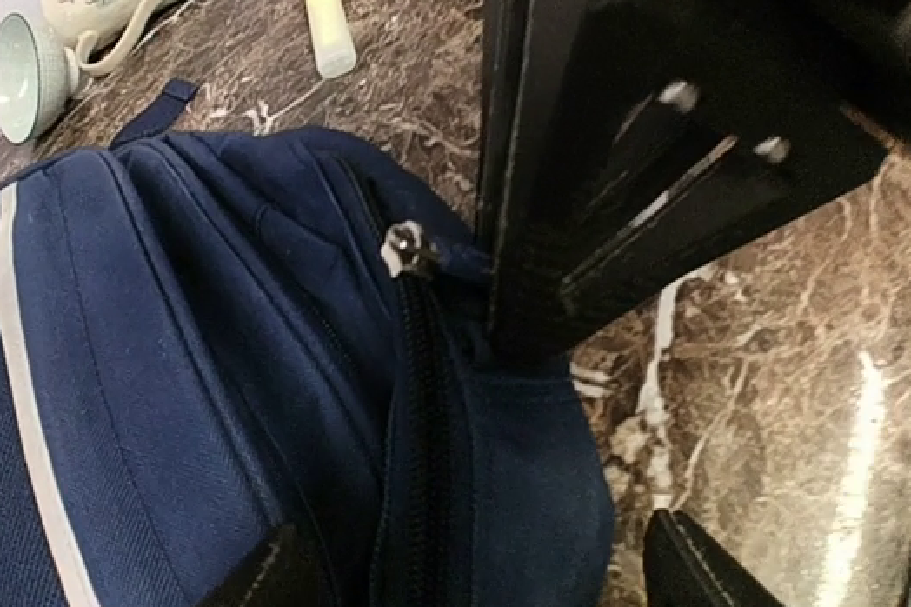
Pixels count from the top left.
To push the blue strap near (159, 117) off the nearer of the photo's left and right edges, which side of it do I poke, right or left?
Right

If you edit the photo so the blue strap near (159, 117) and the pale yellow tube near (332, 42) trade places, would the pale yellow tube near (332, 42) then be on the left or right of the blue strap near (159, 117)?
Left

